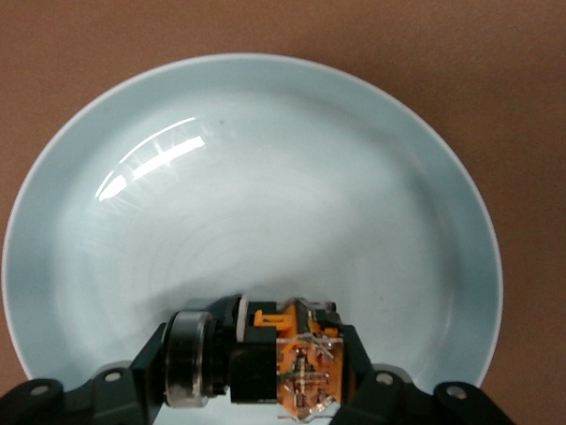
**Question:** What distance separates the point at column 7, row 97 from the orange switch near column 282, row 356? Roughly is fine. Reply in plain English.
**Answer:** The actual distance between the point at column 7, row 97 and the orange switch near column 282, row 356 is close to 142mm.

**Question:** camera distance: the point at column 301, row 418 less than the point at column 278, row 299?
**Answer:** yes

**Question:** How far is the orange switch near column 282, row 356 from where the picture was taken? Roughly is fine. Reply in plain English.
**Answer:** Along the camera's viewing axis, the orange switch near column 282, row 356 is 127mm out.

